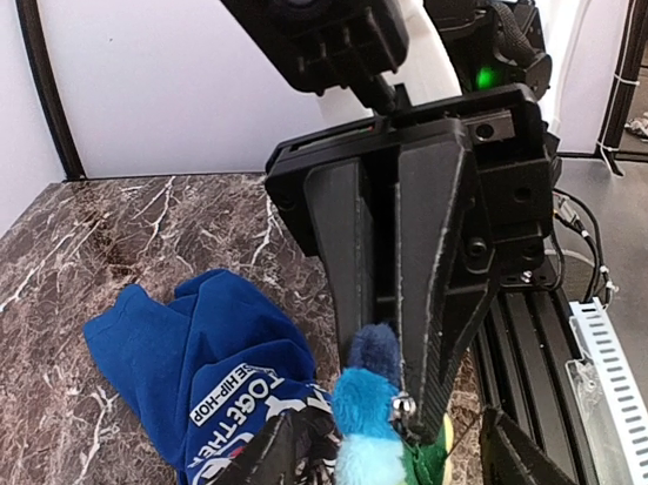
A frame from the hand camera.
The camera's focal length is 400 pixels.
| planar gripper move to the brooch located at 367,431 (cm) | left: 0.3 and up: 2.0 |
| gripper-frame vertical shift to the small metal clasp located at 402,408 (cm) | up: 2.0 |
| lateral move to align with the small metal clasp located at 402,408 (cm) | right: 0.4 |
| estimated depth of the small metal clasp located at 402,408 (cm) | 7.7 |
